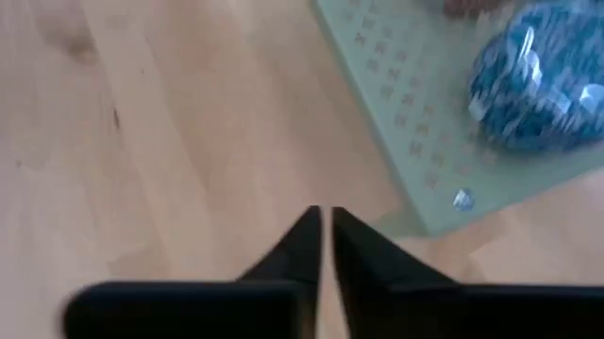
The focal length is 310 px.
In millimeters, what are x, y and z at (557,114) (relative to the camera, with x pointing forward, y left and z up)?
(121, -102, 21)

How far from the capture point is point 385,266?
6.4 cm

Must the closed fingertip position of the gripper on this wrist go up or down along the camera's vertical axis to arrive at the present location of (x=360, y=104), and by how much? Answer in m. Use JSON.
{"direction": "up", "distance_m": 0.049}

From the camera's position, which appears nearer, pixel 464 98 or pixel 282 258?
pixel 282 258

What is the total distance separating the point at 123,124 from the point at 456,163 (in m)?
0.277

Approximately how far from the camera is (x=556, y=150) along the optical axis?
5.57 inches

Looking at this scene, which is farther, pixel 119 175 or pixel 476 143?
pixel 119 175

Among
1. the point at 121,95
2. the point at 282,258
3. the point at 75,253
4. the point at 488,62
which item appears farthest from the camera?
the point at 121,95

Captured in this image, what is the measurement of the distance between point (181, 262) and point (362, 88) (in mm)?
201

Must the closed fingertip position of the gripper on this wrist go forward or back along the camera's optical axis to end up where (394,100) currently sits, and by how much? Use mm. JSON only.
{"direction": "forward", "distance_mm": 39}

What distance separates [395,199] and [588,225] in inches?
6.95

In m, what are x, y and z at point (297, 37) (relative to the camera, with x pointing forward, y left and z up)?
(0.318, 0.002, 0.135)

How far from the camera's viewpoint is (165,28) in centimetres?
31.3

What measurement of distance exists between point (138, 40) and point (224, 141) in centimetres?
14.2

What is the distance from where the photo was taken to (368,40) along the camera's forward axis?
0.515 ft

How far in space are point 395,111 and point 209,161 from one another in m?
0.182

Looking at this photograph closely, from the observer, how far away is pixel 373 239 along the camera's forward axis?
78 millimetres

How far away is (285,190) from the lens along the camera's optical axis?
0.892 feet

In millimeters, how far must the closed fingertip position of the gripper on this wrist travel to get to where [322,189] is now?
165

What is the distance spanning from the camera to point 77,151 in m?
0.273

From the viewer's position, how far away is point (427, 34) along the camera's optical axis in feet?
0.523

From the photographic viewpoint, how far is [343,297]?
0.282 ft

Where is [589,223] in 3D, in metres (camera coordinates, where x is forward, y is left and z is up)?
(0.276, -0.262, -0.051)

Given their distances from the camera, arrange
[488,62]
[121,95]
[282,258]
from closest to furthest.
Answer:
[282,258]
[488,62]
[121,95]

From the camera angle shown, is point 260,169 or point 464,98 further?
point 260,169

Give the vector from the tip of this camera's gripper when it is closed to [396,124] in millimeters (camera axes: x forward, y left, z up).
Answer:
(36, -35, 39)

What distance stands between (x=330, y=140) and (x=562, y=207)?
221 millimetres
